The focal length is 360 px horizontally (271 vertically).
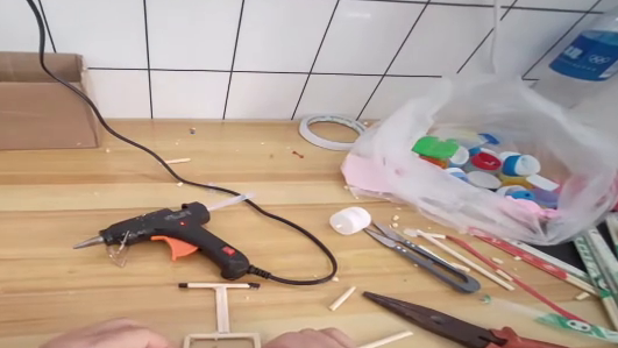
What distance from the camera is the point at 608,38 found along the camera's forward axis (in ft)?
1.681

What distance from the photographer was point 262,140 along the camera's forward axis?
0.482m

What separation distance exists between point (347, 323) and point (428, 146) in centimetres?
31.3

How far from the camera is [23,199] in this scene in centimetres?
30.7

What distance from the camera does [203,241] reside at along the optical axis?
29.6 cm

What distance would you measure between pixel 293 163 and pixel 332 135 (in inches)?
3.72

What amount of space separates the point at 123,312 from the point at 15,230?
5.95 inches

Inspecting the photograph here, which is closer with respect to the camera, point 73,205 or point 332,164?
point 73,205

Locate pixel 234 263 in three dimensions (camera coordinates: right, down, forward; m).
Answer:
(-0.058, 0.094, 0.280)

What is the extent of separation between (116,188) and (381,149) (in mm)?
282

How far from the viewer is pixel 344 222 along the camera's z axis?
1.181ft

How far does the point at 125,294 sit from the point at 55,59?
0.344 m

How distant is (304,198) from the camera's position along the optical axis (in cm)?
41.1

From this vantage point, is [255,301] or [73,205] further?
[73,205]

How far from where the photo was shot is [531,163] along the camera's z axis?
508 millimetres

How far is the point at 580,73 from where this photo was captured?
1.730ft

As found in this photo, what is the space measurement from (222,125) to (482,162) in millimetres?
326

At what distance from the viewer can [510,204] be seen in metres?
0.403

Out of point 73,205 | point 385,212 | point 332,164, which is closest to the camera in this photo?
point 73,205

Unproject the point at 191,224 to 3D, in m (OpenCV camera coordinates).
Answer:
(-0.102, 0.057, 0.305)

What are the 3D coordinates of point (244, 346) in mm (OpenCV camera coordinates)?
(-43, 166, 241)

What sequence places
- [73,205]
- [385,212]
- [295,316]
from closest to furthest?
[295,316], [73,205], [385,212]
